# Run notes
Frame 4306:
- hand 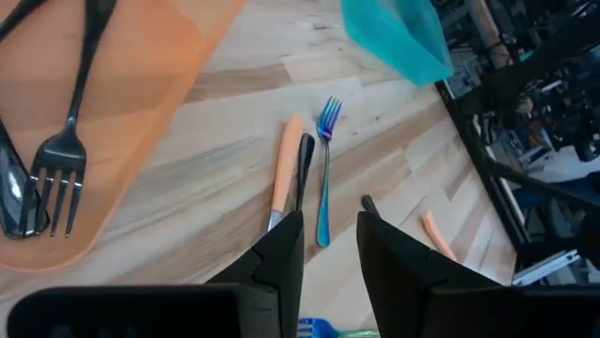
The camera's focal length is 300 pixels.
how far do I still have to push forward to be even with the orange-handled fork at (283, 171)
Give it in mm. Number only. 182
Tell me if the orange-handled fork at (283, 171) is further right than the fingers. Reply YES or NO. NO
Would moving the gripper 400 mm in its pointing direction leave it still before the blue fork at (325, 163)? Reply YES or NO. NO
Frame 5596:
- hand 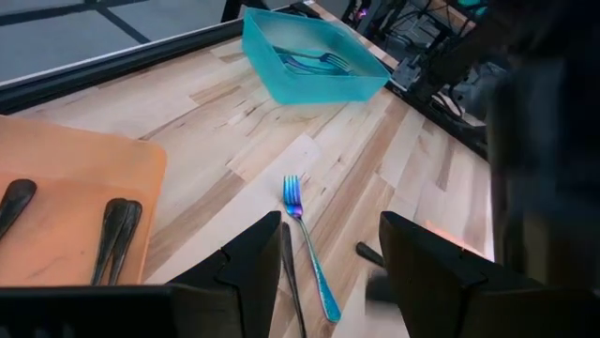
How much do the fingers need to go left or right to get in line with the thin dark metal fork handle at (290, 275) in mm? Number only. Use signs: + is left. 25
